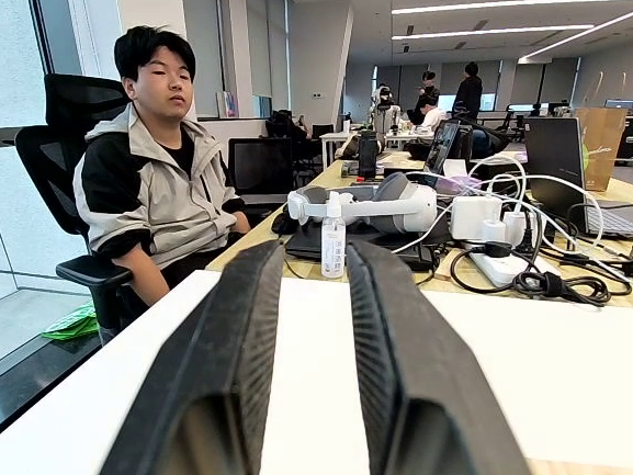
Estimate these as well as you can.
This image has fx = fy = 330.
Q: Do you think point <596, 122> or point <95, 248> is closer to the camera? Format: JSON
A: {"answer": "point <95, 248>"}
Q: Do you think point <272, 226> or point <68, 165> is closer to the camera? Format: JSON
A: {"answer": "point <272, 226>"}
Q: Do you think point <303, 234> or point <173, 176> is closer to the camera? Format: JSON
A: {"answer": "point <303, 234>"}
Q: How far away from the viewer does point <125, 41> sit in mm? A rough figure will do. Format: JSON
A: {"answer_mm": 859}
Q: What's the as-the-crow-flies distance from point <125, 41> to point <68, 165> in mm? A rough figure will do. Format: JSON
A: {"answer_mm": 397}
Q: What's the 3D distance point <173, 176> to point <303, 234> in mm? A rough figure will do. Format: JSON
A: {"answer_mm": 503}
